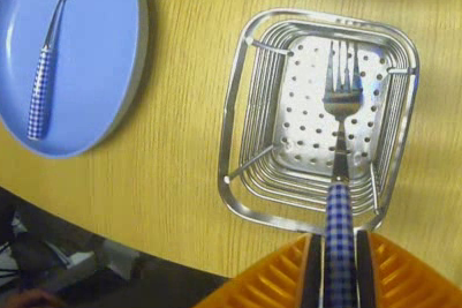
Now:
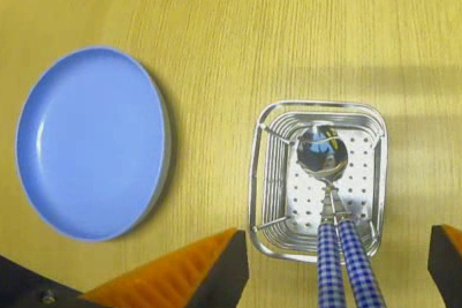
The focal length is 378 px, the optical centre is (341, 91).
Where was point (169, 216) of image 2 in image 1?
[141, 128]
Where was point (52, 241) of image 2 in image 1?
[20, 154]
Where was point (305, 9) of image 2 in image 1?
out of view
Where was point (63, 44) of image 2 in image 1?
out of view
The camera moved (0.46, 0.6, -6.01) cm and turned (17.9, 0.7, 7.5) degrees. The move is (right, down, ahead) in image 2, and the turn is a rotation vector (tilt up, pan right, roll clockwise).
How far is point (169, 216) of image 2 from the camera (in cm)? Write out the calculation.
Match in image 1: (141, 128)
Lens distortion: too large to triangulate
Depth: about 28.8 cm
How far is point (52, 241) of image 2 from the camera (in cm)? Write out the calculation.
Match in image 1: (20, 154)
Lens distortion: too large to triangulate
Depth: about 28.2 cm
